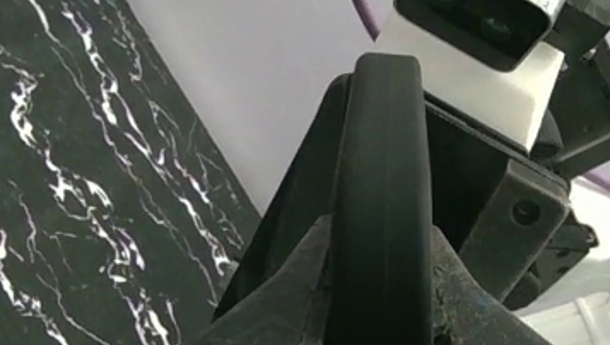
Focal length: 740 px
point x=67, y=275 z distance from camera: 20.2 inches
camera range to point x=359, y=31: 29.8 inches
d(point x=67, y=275, point x=359, y=31): 15.3 inches
further back: point x=518, y=241 or point x=274, y=164: point x=274, y=164
point x=551, y=200 range from camera: 7.9 inches
point x=315, y=62 camera distance: 30.6 inches
